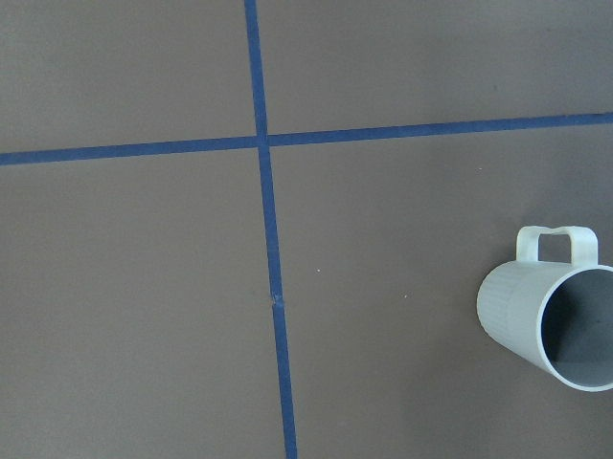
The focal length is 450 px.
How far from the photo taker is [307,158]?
37.8 cm

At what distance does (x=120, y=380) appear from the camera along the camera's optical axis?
369 millimetres

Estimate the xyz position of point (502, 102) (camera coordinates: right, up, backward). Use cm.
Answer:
(17.0, 11.3, -38.7)

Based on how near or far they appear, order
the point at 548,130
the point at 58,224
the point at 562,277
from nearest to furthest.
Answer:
the point at 562,277
the point at 58,224
the point at 548,130

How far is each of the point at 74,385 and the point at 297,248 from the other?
216mm

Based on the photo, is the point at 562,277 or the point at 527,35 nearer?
the point at 562,277

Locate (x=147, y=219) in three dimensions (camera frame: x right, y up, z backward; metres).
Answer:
(-0.132, 0.011, -0.370)

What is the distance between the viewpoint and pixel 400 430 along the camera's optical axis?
38.3 centimetres

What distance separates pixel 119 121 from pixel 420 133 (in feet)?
0.830

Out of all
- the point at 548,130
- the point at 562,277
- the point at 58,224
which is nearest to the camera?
the point at 562,277

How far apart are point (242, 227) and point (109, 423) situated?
0.644ft

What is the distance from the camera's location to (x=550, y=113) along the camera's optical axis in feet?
1.279

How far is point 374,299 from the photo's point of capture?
1.252ft

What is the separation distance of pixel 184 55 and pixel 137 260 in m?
0.175

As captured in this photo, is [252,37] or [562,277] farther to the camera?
[252,37]

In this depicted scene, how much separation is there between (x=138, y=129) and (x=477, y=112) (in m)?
0.289

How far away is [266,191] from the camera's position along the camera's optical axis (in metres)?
0.376

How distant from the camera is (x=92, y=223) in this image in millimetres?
367

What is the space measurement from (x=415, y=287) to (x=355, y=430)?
13.3 centimetres

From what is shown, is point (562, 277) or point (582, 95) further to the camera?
point (582, 95)

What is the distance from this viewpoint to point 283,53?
0.376 meters

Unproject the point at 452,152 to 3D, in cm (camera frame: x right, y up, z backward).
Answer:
(12.6, 6.9, -38.5)

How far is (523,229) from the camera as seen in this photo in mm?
376
